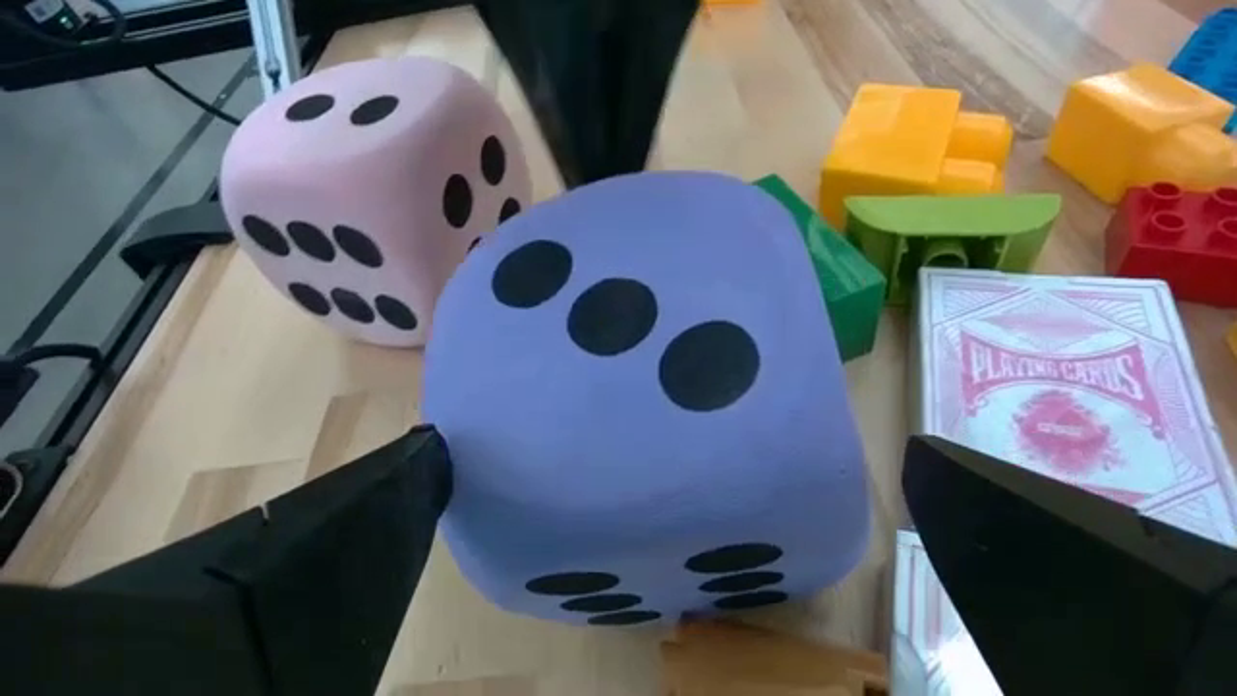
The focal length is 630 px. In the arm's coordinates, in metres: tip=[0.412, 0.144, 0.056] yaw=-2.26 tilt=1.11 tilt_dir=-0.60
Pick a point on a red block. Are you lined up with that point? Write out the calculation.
Red block: pixel (1170, 234)
Spot straight below the gripper: (679, 458)
Gap right in the picture: about 0.151 m
Gap up in the picture: about 0.095 m
Picture right, in the arm's axes = (cos(yaw), sin(yaw)) = (cos(-2.26), sin(-2.26)) = (-0.636, -0.772)
Picture up, in the arm's axes = (-sin(yaw), cos(yaw)) = (0.772, -0.636)
Move = gap right * picture right + gap up * picture up = 0.151 * (-0.636, -0.772) + 0.095 * (0.772, -0.636) = (-0.023, -0.177) m
Goal = tip + move = (0.412, 0.144) + (-0.023, -0.177) = (0.389, -0.033) m
Distance to move = sqrt((-0.023)^2 + (-0.177)^2) = 0.178 m
Lined up (within 0.02 m)? 0.178 >= 0.02, so no
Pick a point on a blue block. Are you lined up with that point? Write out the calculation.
Blue block: pixel (1205, 64)
Spot straight below the gripper: (679, 458)
Gap right in the picture: about 0.225 m
Gap up in the picture: about 0.202 m
Picture right, in the arm's axes = (cos(yaw), sin(yaw)) = (cos(-2.26), sin(-2.26)) = (-0.636, -0.772)
Picture up, in the arm's axes = (-sin(yaw), cos(yaw)) = (0.772, -0.636)
Move = gap right * picture right + gap up * picture up = 0.225 * (-0.636, -0.772) + 0.202 * (0.772, -0.636) = (0.013, -0.302) m
Goal = tip + move = (0.412, 0.144) + (0.013, -0.302) = (0.425, -0.158) m
Distance to move = sqrt(0.013^2 + (-0.302)^2) = 0.302 m
Lined up (within 0.02 m)? 0.302 >= 0.02, so no
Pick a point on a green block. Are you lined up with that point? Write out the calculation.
Green block: pixel (913, 231)
Spot straight below the gripper: (679, 458)
Gap right in the picture: about 0.076 m
Gap up in the picture: about 0.100 m
Picture right, in the arm's axes = (cos(yaw), sin(yaw)) = (cos(-2.26), sin(-2.26)) = (-0.636, -0.772)
Picture up, in the arm's axes = (-sin(yaw), cos(yaw)) = (0.772, -0.636)
Move = gap right * picture right + gap up * picture up = 0.076 * (-0.636, -0.772) + 0.100 * (0.772, -0.636) = (0.029, -0.122) m
Goal = tip + move = (0.412, 0.144) + (0.029, -0.122) = (0.441, 0.022) m
Distance to move = sqrt(0.029^2 + (-0.122)^2) = 0.125 m
Lined up (within 0.02 m)? 0.125 >= 0.02, so no
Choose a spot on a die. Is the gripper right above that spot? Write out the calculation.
Die: pixel (375, 173)
Spot straight below the gripper: (679, 458)
Gap right in the picture: about -0.082 m
Gap up in the picture: about 0.102 m
Picture right, in the arm's axes = (cos(yaw), sin(yaw)) = (cos(-2.26), sin(-2.26)) = (-0.636, -0.772)
Picture up, in the arm's axes = (-sin(yaw), cos(yaw)) = (0.772, -0.636)
Move = gap right * picture right + gap up * picture up = -0.082 * (-0.636, -0.772) + 0.102 * (0.772, -0.636) = (0.131, -0.002) m
Goal = tip + move = (0.412, 0.144) + (0.131, -0.002) = (0.543, 0.142) m
Distance to move = sqrt(0.131^2 + (-0.002)^2) = 0.131 m
Lined up (within 0.02 m)? 0.131 >= 0.02, so no
